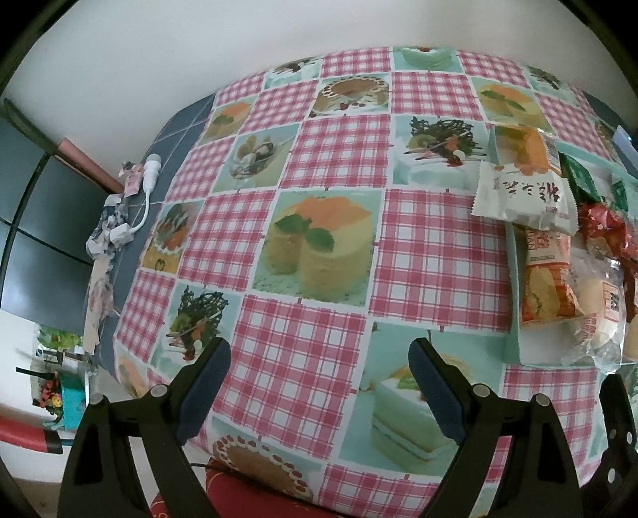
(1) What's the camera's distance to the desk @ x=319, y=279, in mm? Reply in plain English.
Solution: The desk @ x=319, y=279 has a depth from the camera of 218mm.
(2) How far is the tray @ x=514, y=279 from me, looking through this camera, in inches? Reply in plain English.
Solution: In camera coordinates, the tray @ x=514, y=279 has a depth of 5.4in.
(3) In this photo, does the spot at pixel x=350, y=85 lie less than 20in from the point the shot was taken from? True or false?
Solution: True
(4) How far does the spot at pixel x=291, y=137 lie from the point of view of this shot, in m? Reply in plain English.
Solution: The camera sees the spot at pixel x=291, y=137 at a depth of 0.297m.
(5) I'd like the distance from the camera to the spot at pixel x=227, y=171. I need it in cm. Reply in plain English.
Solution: The spot at pixel x=227, y=171 sits 32.1cm from the camera.
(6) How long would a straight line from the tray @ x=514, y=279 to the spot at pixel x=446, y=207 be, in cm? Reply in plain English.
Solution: Taking depth into account, the tray @ x=514, y=279 and the spot at pixel x=446, y=207 are 9.3cm apart.
